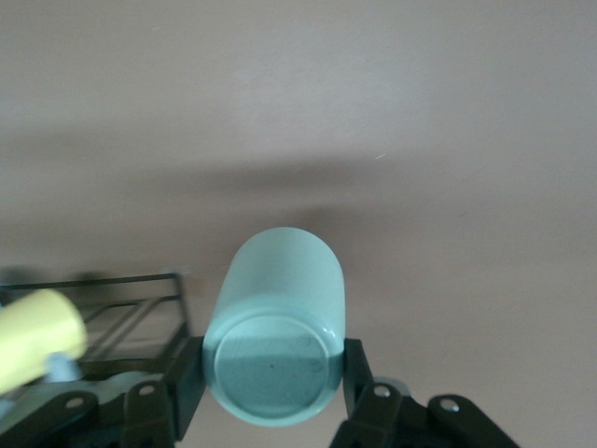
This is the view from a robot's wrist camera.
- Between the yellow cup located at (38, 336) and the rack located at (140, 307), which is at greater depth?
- the rack
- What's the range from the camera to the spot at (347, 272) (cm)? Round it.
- 41 cm
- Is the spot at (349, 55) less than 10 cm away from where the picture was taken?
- no
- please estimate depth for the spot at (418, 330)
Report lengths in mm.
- 427 mm
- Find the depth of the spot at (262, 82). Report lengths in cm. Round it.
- 36 cm
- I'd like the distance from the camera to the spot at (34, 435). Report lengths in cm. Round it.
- 9 cm
